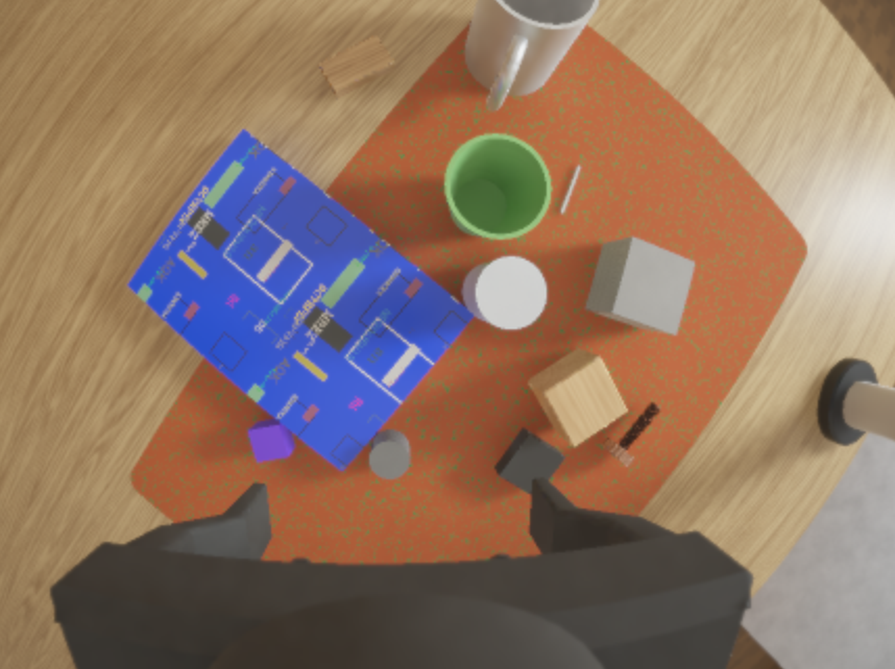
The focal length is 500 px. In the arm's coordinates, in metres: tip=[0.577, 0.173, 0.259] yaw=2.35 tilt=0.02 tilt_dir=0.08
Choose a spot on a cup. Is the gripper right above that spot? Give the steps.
Cup: pixel (497, 186)
Spot straight below the gripper: (402, 376)
Gap right in the image ≈ 0.073 m
Gap up in the image ≈ 0.138 m
Image right, in the arm's axes = (cos(yaw), sin(yaw)) = (cos(2.35), sin(2.35)) = (-0.703, 0.711)
Image up, in the arm's axes = (-sin(yaw), cos(yaw)) = (-0.711, -0.703)
Move = gap right * image right + gap up * image up = 0.073 * (-0.703, 0.711) + 0.138 * (-0.711, -0.703) = (-0.149, -0.045) m
Target = tip + move = (0.577, 0.173) + (-0.149, -0.045) = (0.428, 0.128) m
Length of the move = sqrt((-0.149)^2 + (-0.045)^2) = 0.156 m
Lined up (within 0.02 m)? 0.156 >= 0.02, so no
